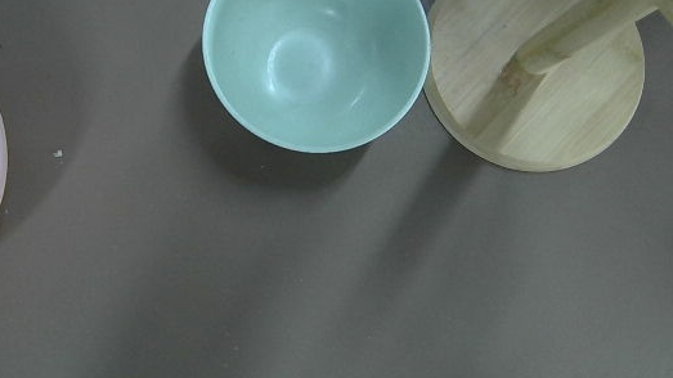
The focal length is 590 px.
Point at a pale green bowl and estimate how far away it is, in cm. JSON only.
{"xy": [317, 39], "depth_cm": 39.7}
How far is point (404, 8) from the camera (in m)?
0.363
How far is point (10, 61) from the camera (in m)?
0.405
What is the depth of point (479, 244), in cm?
38.6
